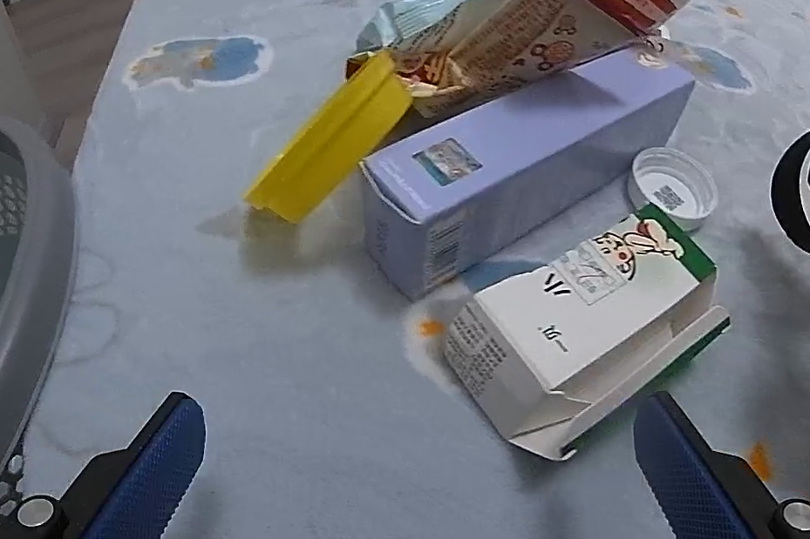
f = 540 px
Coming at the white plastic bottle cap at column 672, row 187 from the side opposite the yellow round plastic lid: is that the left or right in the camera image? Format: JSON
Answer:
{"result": "right"}
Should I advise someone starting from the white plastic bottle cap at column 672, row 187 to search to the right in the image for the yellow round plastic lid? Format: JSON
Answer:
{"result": "no"}
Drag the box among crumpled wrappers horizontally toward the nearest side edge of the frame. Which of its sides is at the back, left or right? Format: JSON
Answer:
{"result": "left"}
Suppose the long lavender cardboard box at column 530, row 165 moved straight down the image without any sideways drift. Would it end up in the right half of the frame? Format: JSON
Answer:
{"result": "yes"}
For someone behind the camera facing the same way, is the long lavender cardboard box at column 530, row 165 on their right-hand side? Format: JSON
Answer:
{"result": "yes"}
